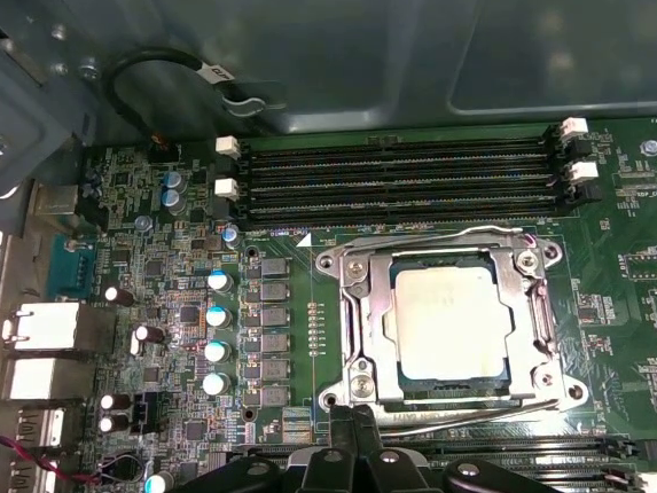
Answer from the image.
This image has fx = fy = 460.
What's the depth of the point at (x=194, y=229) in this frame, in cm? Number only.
20.1

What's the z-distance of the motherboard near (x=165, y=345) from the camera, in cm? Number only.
18.7

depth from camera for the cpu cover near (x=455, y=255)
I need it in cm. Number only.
18.9

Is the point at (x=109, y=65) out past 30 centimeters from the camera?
nope

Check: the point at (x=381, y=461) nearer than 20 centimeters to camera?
yep

